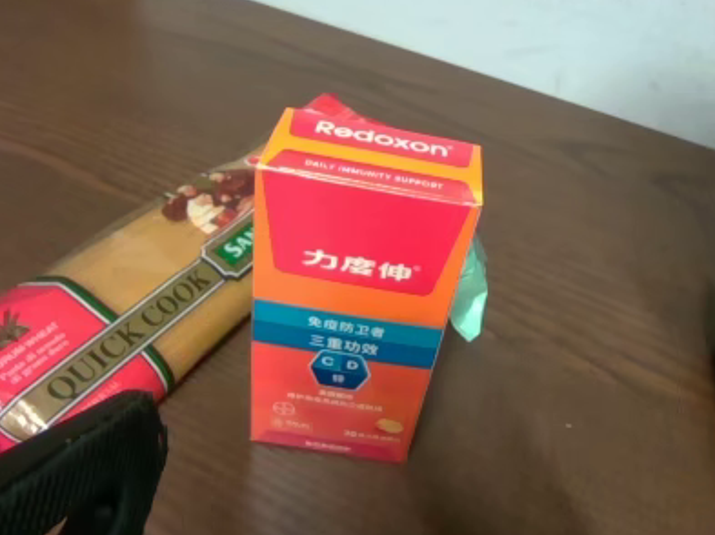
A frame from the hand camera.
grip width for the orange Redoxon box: 6.5 centimeters
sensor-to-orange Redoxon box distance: 17.7 centimeters
